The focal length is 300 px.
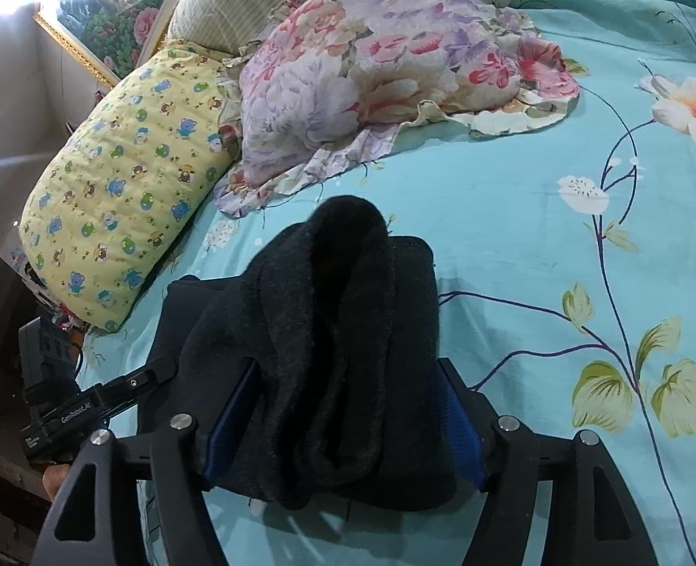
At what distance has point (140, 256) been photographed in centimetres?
39.8

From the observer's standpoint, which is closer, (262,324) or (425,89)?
(262,324)

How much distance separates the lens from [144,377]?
18.2 centimetres

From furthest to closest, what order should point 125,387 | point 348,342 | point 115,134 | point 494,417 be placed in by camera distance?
point 115,134, point 125,387, point 348,342, point 494,417

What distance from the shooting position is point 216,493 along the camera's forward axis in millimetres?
174

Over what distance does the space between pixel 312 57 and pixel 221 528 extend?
449 mm

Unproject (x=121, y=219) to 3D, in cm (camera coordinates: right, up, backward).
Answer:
(-35.9, 10.2, -37.5)

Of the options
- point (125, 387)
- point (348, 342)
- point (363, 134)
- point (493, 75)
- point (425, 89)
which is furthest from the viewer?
point (363, 134)

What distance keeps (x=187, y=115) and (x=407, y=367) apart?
51.4 centimetres

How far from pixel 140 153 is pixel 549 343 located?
0.562 m

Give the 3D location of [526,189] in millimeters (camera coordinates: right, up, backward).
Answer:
(112, 59, -160)

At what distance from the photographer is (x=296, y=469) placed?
0.271 ft

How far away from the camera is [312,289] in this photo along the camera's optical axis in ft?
0.314

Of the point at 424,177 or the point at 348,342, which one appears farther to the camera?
the point at 424,177

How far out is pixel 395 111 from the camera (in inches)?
10.01

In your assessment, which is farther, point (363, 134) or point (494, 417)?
point (363, 134)

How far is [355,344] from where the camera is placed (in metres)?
0.100

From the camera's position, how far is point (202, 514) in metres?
0.043

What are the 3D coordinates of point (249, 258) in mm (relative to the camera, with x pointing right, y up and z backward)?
(-107, 26, -316)

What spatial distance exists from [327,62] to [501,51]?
17.4 centimetres

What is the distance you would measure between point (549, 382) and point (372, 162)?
23.0cm

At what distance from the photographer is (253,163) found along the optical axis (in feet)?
1.234

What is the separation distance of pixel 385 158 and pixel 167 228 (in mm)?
363
